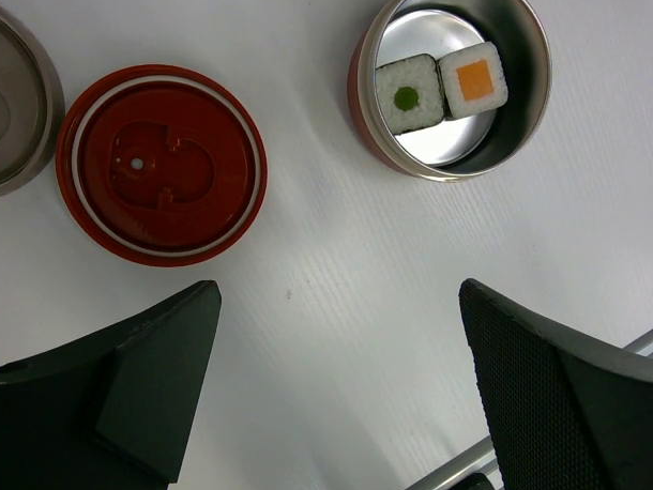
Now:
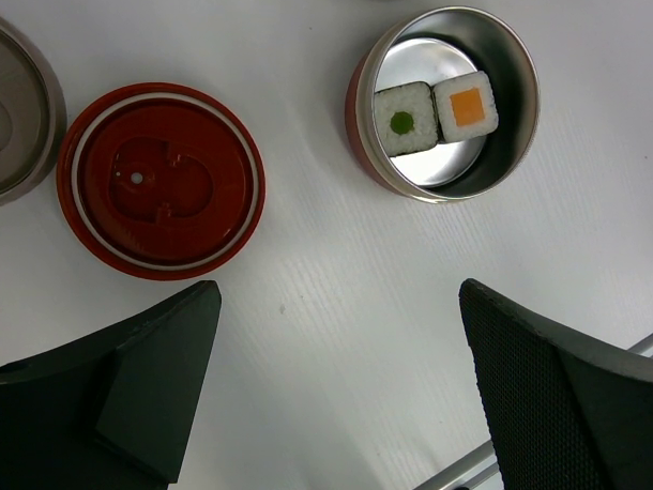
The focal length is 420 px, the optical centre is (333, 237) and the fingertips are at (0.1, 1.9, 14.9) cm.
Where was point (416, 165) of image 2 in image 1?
[424, 143]
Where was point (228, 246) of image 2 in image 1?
[232, 231]
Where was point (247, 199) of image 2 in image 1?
[249, 183]
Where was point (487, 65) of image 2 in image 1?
[495, 35]
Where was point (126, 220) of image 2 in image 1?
[128, 207]
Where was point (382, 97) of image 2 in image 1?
[385, 73]
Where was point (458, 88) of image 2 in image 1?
[465, 60]
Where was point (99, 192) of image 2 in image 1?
[99, 178]
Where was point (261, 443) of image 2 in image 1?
[271, 429]
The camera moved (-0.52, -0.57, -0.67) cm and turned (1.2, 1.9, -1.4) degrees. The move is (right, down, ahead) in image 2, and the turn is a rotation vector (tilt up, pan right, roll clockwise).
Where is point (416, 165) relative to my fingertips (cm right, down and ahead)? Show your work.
In image 1: (424, 143)
Lens distortion: small
Corrected for the turn = (424, 143) rotated by (-1.2, -1.9, 1.4) degrees = (411, 155)
Shift in y = 155 - 165 = -10 px
Pixels from centre = 155 - 237 = -82 px
Depth = (focal length * move down - pixels from centre * move ahead) / shift = (420 * (-0.57) - (-82) * (-0.67)) / (-10) = (-239.4 - 54.94) / (-10) = -294.34 / (-10) = 29.4 cm
Right of the camera = (x - centre x) * depth / focal length = (416 - 333) * 29.4 / 420 = 5.8 cm
Down from the camera = (y - centre y) * depth / focal length = (165 - 237) * 29.4 / 420 = -5.0 cm
Offset = (right, down, depth) - fingertips = (5.8, -5.0, 29.4) - (0.1, 1.9, 14.9) = (5.7, -6.9, 14.5) cm
Between the fingers? no
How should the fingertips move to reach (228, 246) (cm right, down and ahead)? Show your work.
In image 1: (232, 231)
Lens distortion: small
Corrected for the turn = (232, 231) rotated by (-1.2, -1.9, 1.4) degrees = (217, 237)
Shift in x = 217 - 228 = -11 px
Pixels from centre = 217 - 333 = -116 px
Depth = (focal length * move right - pixels from centre * move ahead) / shift = (420 * (-0.52) - (-116) * (-0.67)) / (-11) = (-218.4 - 77.72) / (-11) = -296.12 / (-11) = 26.9 cm
Right of the camera = (x - centre x) * depth / focal length = (228 - 333) * 26.9 / 420 = -6.7 cm
Down from the camera = (y - centre y) * depth / focal length = (246 - 237) * 26.9 / 420 = 0.6 cm
Offset = (right, down, depth) - fingertips = (-6.7, 0.6, 26.9) - (0.1, 1.9, 14.9) = (-6.8, -1.3, 12.0) cm
Between the fingers? no
